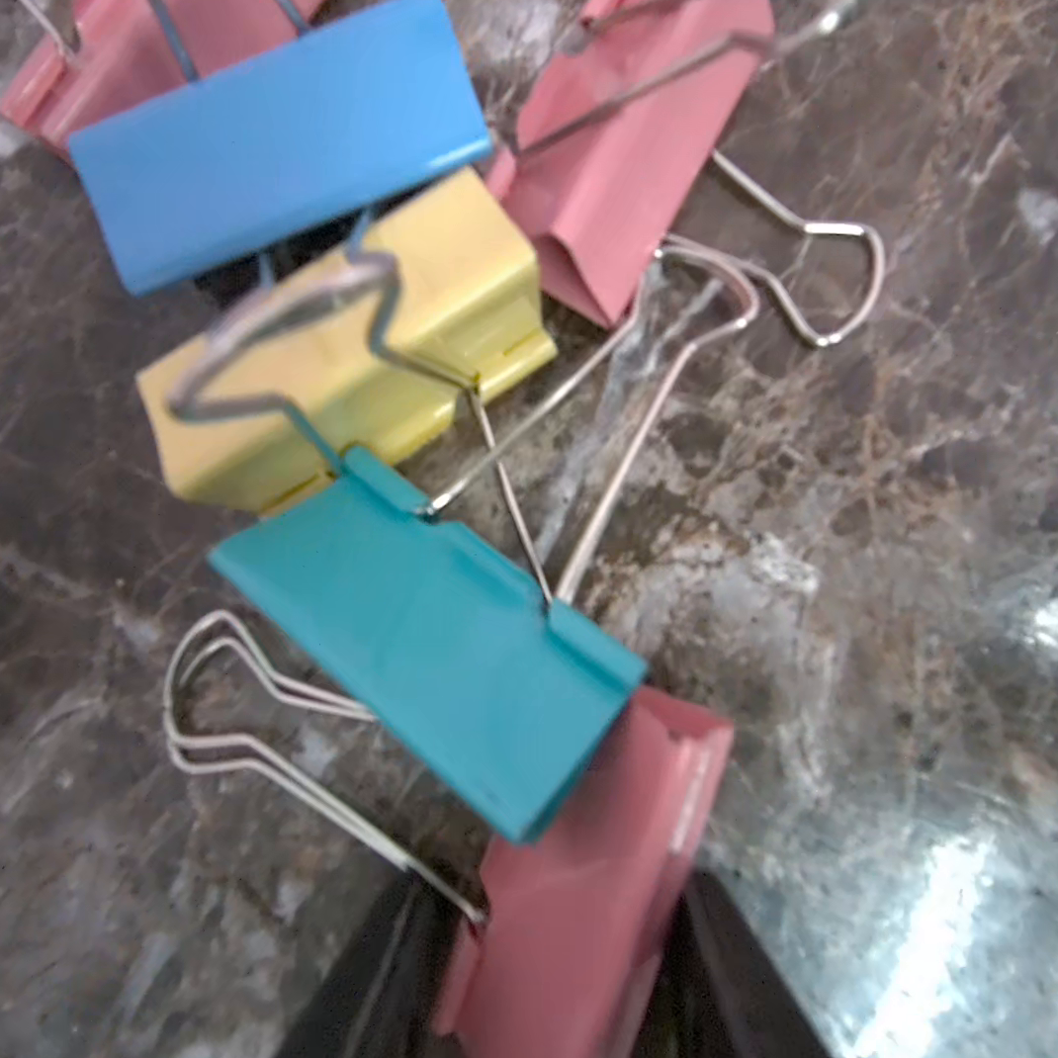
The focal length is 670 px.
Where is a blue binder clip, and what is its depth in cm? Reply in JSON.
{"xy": [341, 119], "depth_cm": 8.0}
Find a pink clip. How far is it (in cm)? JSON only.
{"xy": [552, 975], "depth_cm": 8.1}
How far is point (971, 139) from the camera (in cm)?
10.4
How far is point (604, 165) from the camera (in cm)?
8.8
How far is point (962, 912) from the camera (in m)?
0.10
